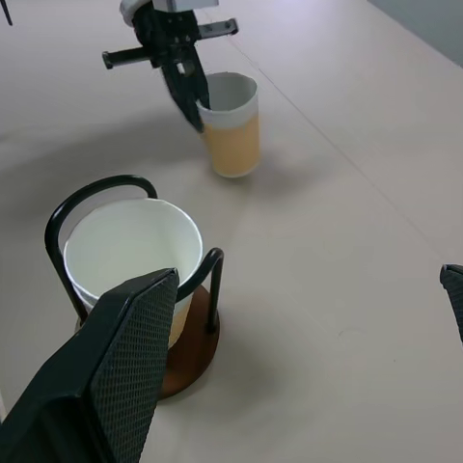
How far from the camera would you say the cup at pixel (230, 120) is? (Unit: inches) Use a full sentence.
Measured from the camera, the cup at pixel (230, 120) is 13.7 inches away.

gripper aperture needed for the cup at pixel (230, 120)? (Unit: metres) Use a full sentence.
The breadth of the cup at pixel (230, 120) is about 0.054 metres.

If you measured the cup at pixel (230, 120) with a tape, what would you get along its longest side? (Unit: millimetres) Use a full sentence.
The length of the cup at pixel (230, 120) is about 103 millimetres.

